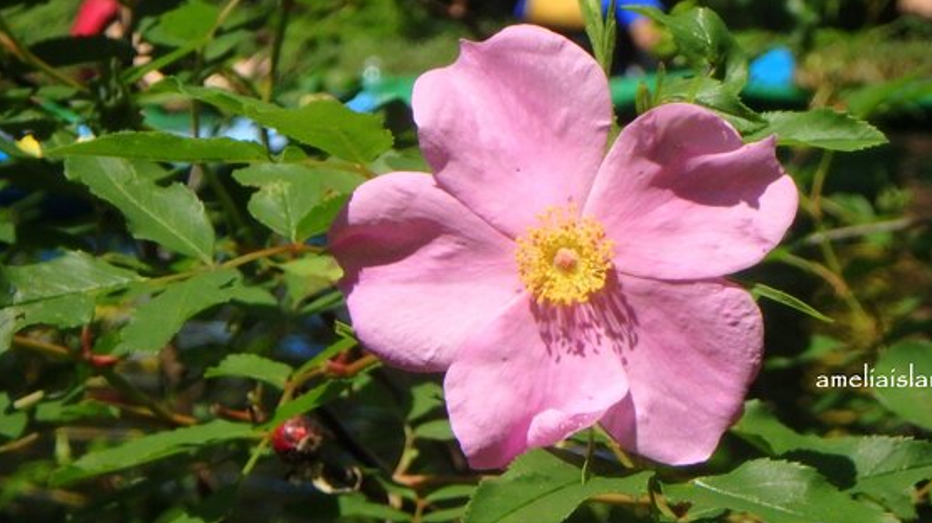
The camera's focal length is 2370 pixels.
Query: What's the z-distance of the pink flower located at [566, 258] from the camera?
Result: About 337 mm
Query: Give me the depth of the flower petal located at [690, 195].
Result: About 337 mm
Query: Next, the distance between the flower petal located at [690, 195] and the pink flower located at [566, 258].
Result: About 20 mm
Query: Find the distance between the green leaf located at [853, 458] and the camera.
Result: About 371 mm
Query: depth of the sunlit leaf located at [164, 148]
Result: About 341 mm
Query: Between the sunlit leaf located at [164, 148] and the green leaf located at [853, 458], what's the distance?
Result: About 118 mm
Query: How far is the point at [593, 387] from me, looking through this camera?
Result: About 335 mm
